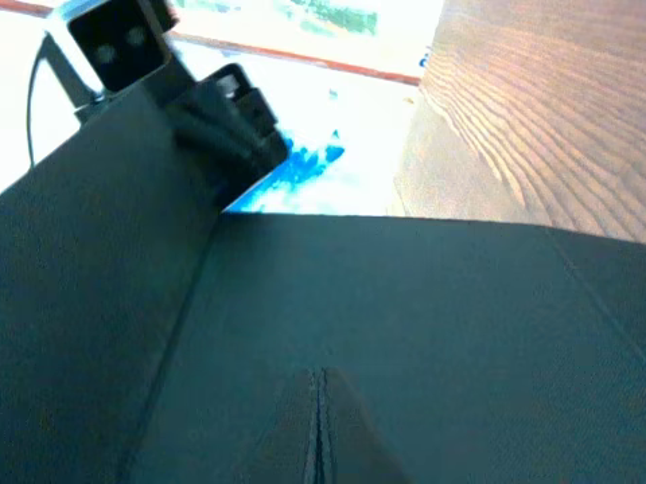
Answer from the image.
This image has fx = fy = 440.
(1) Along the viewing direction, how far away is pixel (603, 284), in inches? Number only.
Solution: 8.3
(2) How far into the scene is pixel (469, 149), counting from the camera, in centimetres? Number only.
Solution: 56.9
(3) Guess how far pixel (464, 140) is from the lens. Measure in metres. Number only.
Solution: 0.583
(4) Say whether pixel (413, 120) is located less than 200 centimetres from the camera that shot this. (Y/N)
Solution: Y
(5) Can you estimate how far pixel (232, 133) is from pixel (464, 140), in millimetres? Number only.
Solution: 448
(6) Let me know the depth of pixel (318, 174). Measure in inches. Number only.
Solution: 48.8
